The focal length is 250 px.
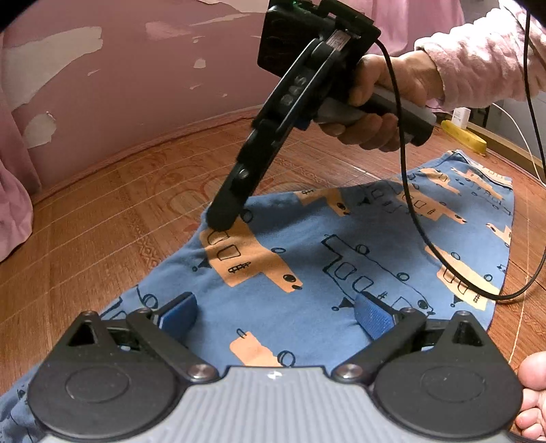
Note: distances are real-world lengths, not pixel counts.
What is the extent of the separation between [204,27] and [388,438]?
0.585 metres

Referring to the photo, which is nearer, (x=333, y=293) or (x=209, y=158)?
(x=333, y=293)

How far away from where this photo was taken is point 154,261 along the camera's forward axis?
18.4 cm

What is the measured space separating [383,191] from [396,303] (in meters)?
0.136

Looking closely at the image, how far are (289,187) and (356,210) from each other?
79mm

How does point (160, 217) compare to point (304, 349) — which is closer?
point (304, 349)

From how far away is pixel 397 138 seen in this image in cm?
17.3

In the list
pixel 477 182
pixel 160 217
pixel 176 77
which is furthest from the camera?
pixel 176 77

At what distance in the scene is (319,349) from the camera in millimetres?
123

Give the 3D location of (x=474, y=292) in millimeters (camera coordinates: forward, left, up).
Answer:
(144, -150, -44)

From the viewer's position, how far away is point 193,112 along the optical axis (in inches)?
18.10

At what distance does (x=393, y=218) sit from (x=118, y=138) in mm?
463

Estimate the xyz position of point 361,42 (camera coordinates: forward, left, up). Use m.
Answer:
(0.121, -0.055, 0.123)

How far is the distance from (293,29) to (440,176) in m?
0.265

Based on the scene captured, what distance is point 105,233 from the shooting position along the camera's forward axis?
0.211 meters

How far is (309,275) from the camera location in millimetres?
163

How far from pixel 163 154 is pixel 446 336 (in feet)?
1.279

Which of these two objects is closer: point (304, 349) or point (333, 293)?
point (304, 349)

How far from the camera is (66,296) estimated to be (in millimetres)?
151

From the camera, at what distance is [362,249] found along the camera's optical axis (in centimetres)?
18.1

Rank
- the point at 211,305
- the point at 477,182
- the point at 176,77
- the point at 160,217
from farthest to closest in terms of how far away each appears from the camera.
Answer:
the point at 176,77
the point at 477,182
the point at 160,217
the point at 211,305

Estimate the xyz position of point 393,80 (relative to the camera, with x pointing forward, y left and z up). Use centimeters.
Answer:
(14.2, -8.3, 10.8)

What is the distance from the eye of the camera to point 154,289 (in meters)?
0.149
